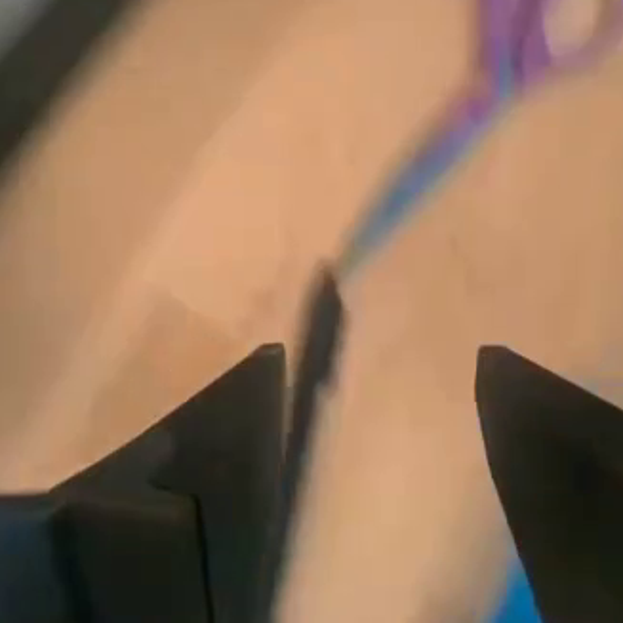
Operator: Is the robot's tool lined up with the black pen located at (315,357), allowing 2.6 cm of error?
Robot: No
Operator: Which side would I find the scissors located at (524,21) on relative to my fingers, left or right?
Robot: Right
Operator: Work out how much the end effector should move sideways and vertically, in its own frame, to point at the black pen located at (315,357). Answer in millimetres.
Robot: Left by 11 mm, down by 40 mm
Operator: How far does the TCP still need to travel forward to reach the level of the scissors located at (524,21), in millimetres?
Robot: Approximately 186 mm
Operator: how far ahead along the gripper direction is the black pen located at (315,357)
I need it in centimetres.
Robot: Approximately 9.3 cm
